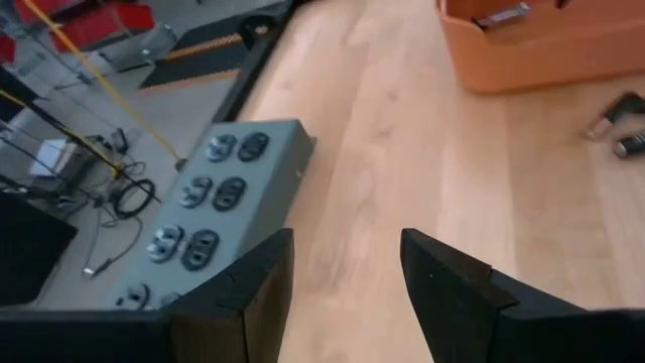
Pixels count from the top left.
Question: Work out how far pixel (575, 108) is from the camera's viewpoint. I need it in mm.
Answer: 238 mm.

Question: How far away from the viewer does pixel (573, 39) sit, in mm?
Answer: The depth is 209 mm.

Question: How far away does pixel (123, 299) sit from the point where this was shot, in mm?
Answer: Approximately 242 mm.

